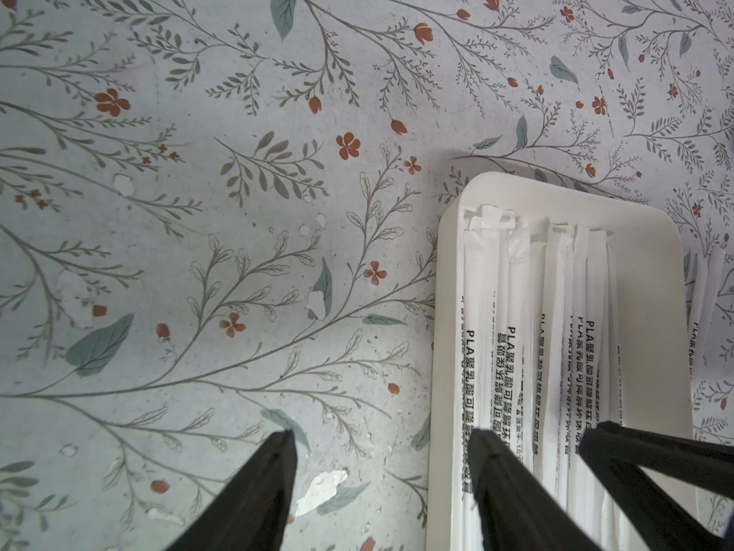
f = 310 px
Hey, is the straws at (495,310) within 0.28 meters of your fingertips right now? yes
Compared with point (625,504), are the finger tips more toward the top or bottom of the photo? top
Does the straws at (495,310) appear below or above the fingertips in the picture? above
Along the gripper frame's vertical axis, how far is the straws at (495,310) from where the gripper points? down: 0.026 meters
